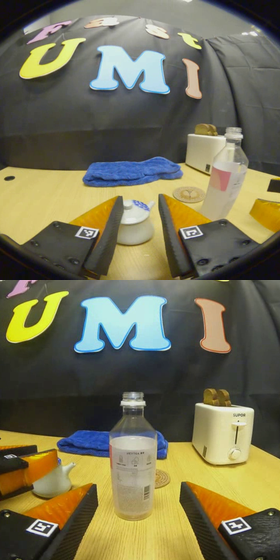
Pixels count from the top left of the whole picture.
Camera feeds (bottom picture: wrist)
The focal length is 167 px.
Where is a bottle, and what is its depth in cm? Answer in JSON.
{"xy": [132, 457], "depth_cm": 17.6}
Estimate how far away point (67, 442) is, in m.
0.471
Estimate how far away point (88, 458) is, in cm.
43.6
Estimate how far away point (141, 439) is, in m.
0.180
